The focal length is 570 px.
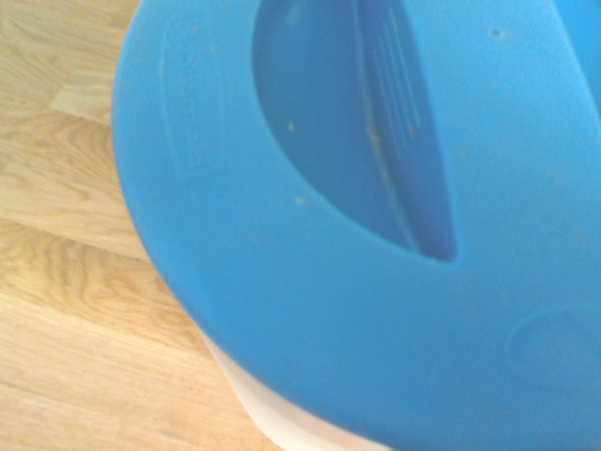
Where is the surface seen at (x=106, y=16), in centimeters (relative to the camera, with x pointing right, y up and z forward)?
(-17.0, 17.8, 50.1)

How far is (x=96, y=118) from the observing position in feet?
1.470

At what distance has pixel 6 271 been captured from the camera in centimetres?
38.2

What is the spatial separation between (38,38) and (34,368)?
283 mm

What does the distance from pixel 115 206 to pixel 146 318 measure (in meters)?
0.090

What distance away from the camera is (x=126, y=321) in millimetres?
371

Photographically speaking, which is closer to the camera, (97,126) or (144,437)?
(144,437)

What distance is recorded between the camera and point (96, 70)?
18.56 inches

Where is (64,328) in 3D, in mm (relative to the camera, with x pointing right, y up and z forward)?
(-151, -69, 366)

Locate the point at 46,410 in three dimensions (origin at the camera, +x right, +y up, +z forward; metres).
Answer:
(-0.151, -0.113, 0.341)

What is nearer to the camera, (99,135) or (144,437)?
(144,437)

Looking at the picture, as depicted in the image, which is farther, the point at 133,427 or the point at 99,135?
the point at 99,135

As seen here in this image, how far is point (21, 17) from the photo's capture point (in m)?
0.493

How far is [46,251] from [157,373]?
117mm

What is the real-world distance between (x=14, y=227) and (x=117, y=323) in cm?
10.5

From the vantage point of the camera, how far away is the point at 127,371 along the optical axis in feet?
1.166

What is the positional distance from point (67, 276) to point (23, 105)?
15.7 cm

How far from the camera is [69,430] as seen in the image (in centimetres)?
33.7

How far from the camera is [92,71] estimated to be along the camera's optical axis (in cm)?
47.1

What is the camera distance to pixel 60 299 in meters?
0.375

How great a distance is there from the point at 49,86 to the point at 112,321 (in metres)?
0.210
